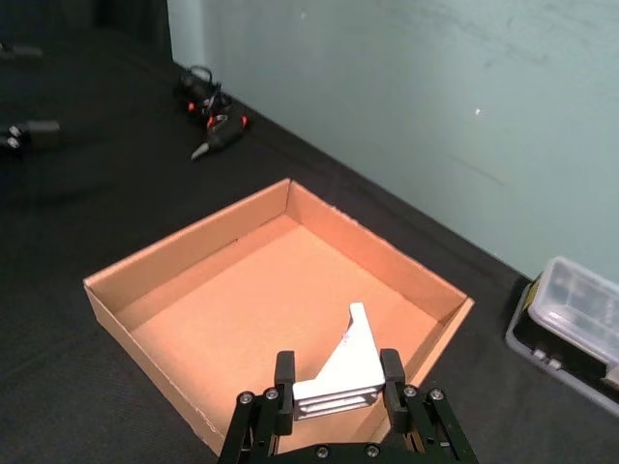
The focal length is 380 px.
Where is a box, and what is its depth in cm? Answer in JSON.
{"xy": [261, 279], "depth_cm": 32.3}
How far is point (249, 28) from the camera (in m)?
0.867
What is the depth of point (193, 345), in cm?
26.8
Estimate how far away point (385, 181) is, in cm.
78.9
